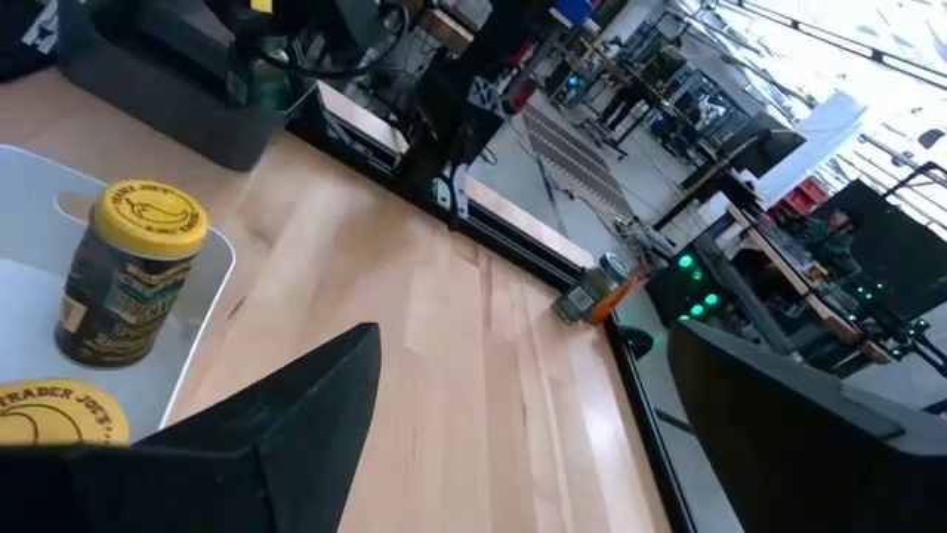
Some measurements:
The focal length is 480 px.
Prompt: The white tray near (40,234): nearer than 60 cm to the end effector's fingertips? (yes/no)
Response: yes

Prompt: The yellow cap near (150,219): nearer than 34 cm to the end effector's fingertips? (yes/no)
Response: yes

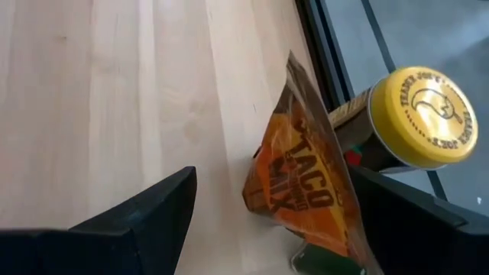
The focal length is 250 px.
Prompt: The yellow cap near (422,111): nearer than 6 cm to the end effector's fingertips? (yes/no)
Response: no

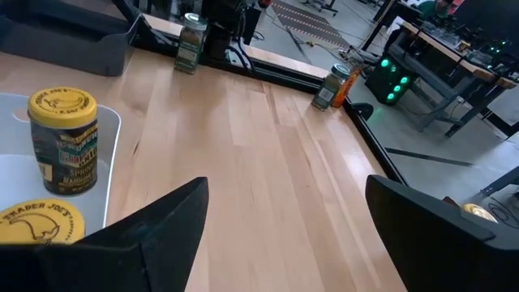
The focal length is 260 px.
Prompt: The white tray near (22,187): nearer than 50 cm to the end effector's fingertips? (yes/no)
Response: yes

